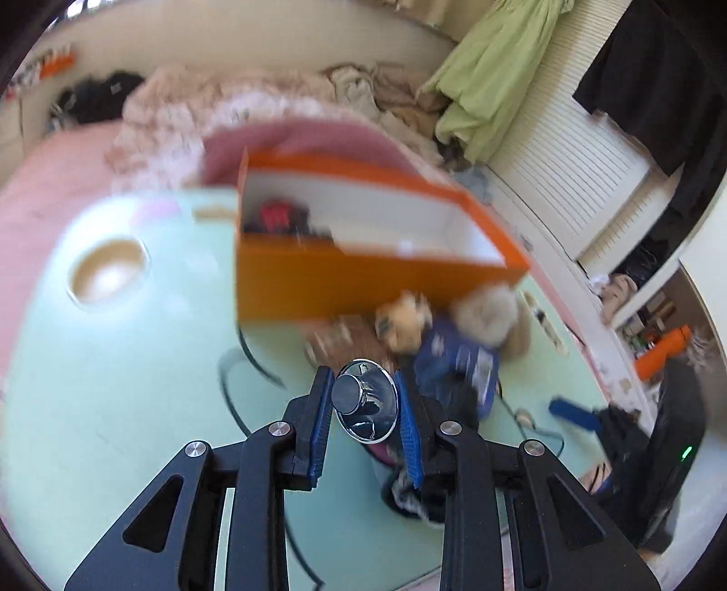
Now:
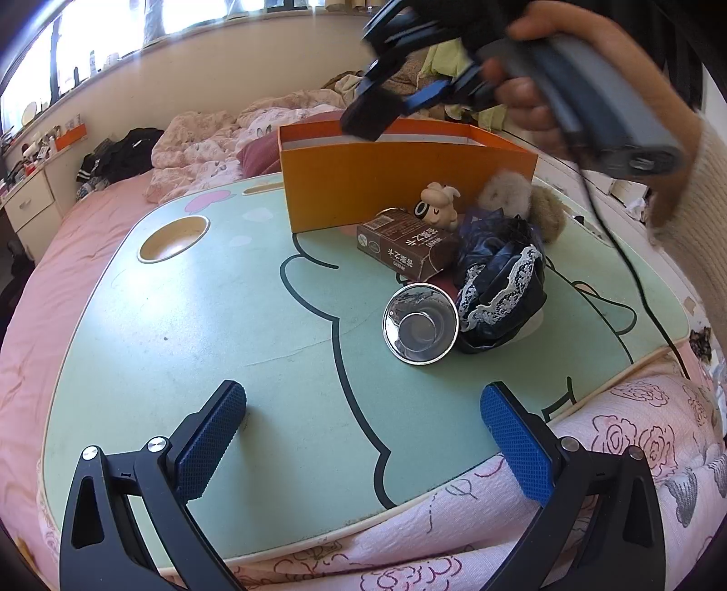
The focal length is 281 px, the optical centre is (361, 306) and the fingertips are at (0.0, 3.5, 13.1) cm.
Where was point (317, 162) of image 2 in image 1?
[273, 265]
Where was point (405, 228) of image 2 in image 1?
[360, 356]
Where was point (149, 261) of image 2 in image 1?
[78, 301]
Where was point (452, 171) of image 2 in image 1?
[430, 276]
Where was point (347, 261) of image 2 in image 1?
[293, 377]
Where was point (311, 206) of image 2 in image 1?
[261, 298]
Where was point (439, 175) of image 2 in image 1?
[414, 279]
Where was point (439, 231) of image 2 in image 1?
[395, 360]
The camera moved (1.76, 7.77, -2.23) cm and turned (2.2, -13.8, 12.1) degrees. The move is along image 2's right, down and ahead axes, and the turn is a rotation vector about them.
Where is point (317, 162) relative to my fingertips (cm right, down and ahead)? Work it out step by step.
In image 1: (273, 265)
Lens distortion: too large to triangulate
Depth by eye ≈ 16.2 cm
Right of the camera ≈ -2.8 cm
Down from the camera ≈ -9.2 cm
From the fingertips = (right, down, depth) − fingertips = (-2.8, -9.2, 16.2) − (0.0, 3.5, 13.1) = (-2.8, -12.7, 3.1) cm
Between the fingers? no
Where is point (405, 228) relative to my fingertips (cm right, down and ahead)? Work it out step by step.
In image 1: (360, 356)
Lens distortion: small
Without the rotation = (360, 356) rotated by (-2.2, 13.8, -12.1) degrees = (441, 361)
Parallax in y = 361 − 228 = 133 px
Pixels from centre = 361 − 306 = 55 px
Depth = (focal length × move down − pixels from centre × move ahead) / parallax = (281 × 7.77 − 55 × (-2.23)) / 133 = (2183.37 − (-122.65)) / 133 = 2306.02 / 133 = 17.3 cm
Right of the camera = (x − centre x) × depth / focal length = (405 − 361) × 17.3 / 281 = 2.7 cm
Down from the camera = (y − centre y) × depth / focal length = (228 − 306) × 17.3 / 281 = -4.8 cm
From the fingertips = (right, down, depth) − fingertips = (2.7, -4.8, 17.3) − (0.0, 3.5, 13.1) = (2.7, -8.3, 4.2) cm
Between the fingers? no
